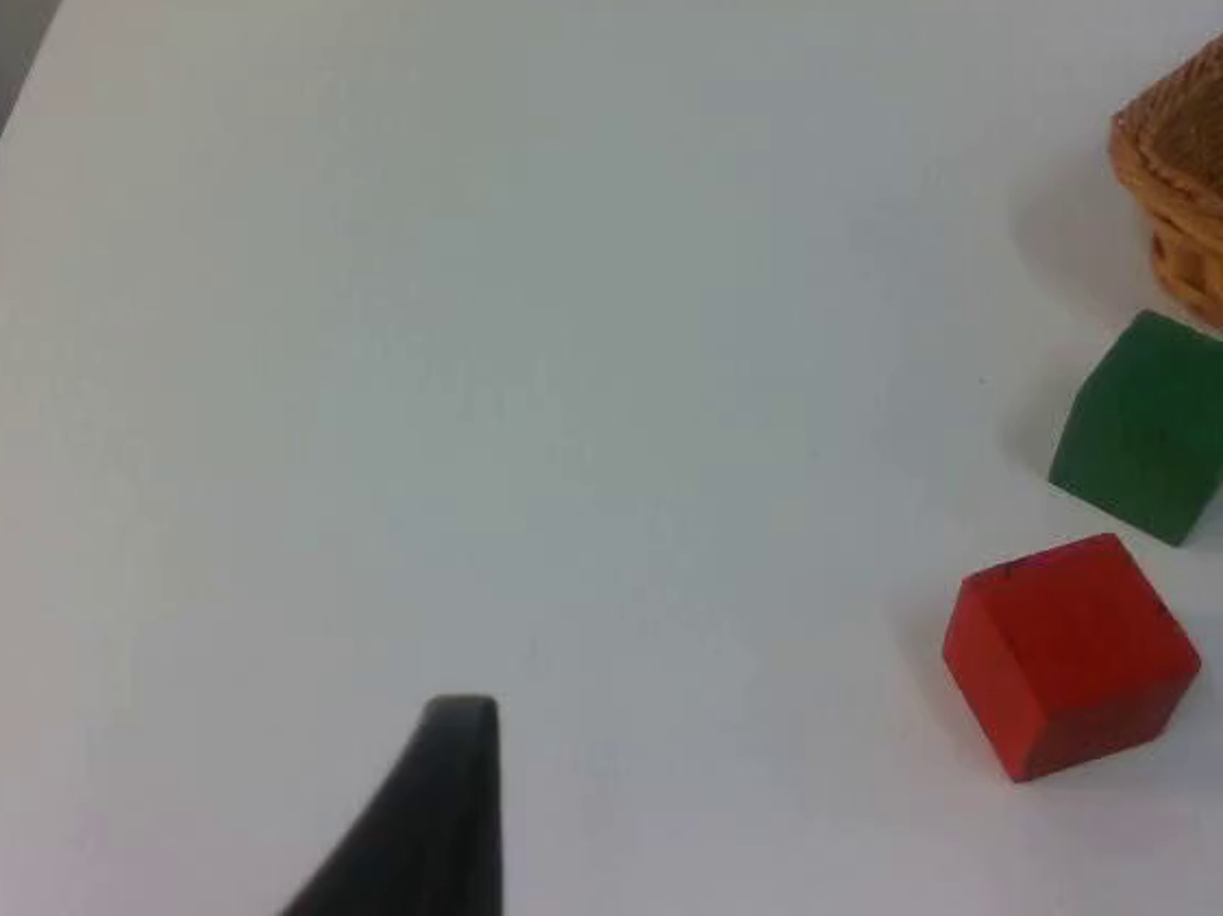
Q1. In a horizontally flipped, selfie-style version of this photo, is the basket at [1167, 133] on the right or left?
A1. Left

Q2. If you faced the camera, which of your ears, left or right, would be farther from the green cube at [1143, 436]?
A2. Right

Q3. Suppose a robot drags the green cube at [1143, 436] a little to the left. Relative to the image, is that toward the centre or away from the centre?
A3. Toward the centre

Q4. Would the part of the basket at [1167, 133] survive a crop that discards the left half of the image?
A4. Yes

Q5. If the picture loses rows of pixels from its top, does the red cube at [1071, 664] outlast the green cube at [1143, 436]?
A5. Yes

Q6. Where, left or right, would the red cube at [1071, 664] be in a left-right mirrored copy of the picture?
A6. Left

